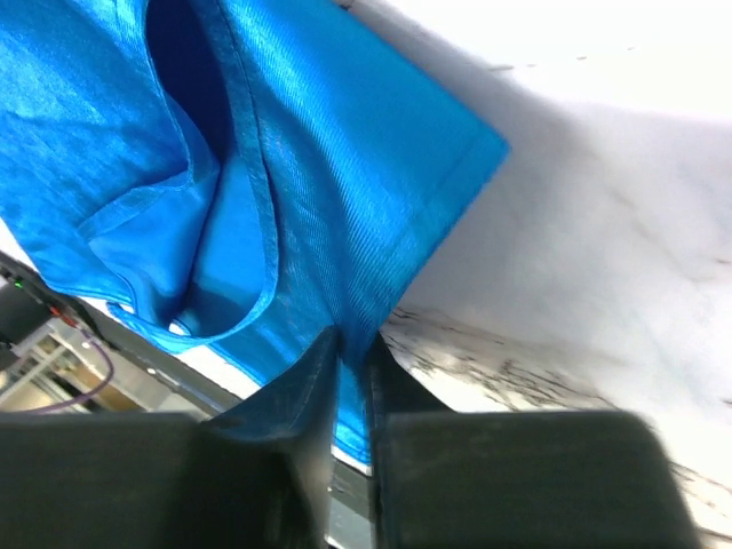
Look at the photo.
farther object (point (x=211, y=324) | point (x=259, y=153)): point (x=211, y=324)
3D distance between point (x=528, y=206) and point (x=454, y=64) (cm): 3.0
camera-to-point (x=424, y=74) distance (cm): 7.9
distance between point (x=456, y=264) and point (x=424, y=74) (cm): 4.7
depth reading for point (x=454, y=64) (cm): 7.5
